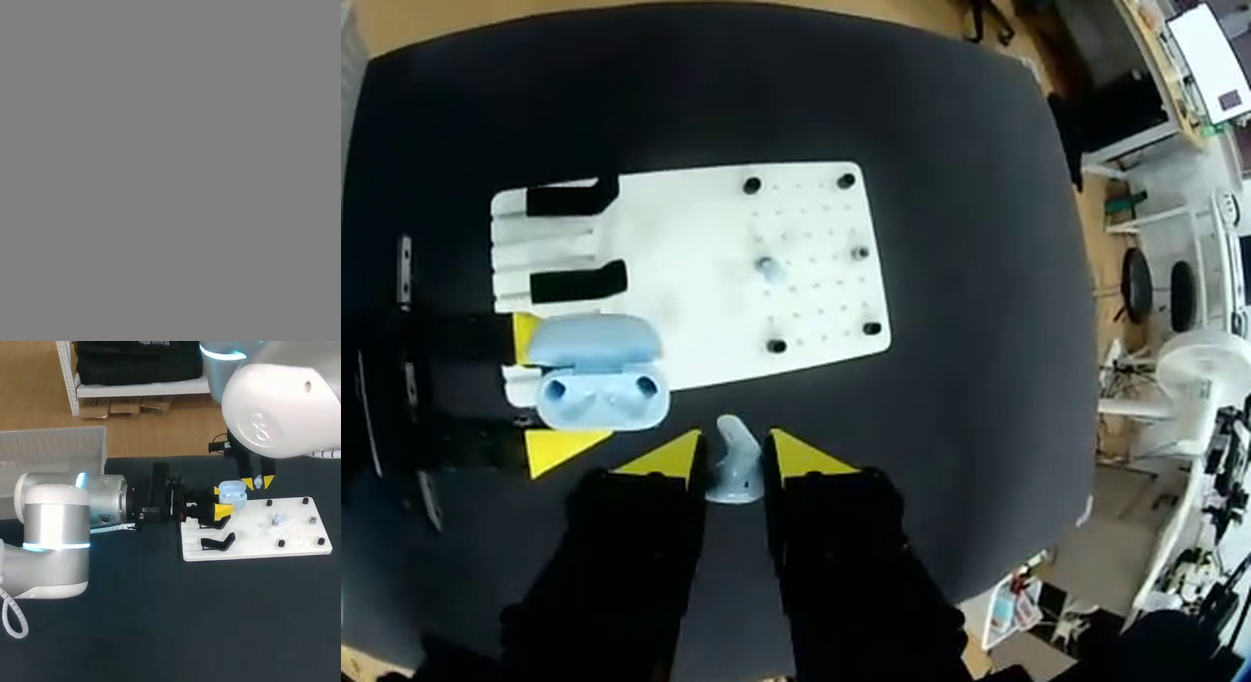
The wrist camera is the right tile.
the surface at 1082,335 or the open case located at 598,372 in front: the open case located at 598,372
greater camera distance (the surface at 931,343, the surface at 726,521): the surface at 931,343
estimated depth of the surface at 543,550: 25.1 cm
depth at the surface at 907,524: 35.8 cm
the surface at 883,408 camera depth: 34.3 cm
the surface at 566,492 distance from viewpoint: 25.9 cm
